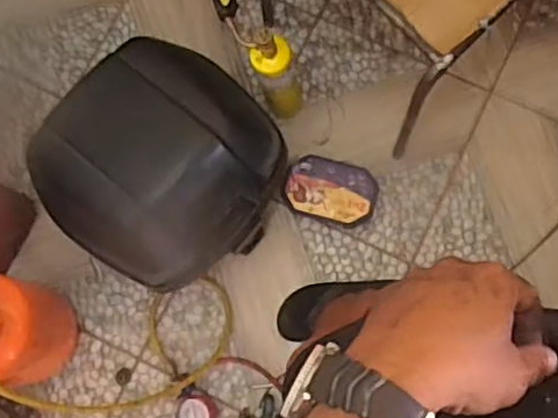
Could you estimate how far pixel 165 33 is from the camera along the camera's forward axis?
4.996 feet

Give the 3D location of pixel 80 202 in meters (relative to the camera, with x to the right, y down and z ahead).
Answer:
(-0.321, -0.011, 1.174)

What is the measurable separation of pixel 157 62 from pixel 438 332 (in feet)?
3.09

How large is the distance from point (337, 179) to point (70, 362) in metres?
0.62

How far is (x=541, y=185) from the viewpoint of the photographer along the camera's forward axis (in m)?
1.36

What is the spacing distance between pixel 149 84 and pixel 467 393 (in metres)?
0.93

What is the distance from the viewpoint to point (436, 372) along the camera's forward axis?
335 mm

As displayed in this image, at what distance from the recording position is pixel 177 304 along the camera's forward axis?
54.67 inches

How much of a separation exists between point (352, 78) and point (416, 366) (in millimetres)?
1173

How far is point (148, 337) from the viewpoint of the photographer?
1384 mm

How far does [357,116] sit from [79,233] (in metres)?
0.59

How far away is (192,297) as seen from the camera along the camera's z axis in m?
1.39

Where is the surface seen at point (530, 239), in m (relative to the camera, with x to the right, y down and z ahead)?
(0.492, 0.060, 1.342)

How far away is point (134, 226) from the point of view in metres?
1.18

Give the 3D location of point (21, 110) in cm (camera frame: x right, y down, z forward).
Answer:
(-54.9, -21.2, 154.7)

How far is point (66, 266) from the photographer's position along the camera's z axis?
4.512 ft

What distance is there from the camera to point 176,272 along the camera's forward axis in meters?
1.21
